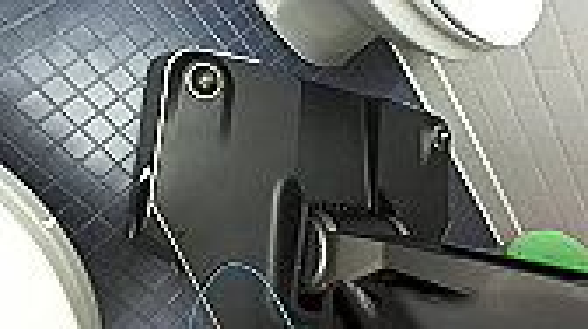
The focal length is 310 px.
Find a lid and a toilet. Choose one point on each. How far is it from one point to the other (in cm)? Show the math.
Lid: pixel (498, 22), depth ≈ 50.4 cm
Toilet: pixel (453, 29), depth ≈ 48.6 cm
Offset in the image plane ≈ 8.6 cm
Depth offset = 50.4 - 48.6 = 1.8 cm
Total distance = √(offset in the image plane² + depth offset²) = √(8.6² + 1.8²) = 8.8 cm
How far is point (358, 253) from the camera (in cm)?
41.1
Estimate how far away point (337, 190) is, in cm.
61.2
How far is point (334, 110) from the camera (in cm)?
64.7
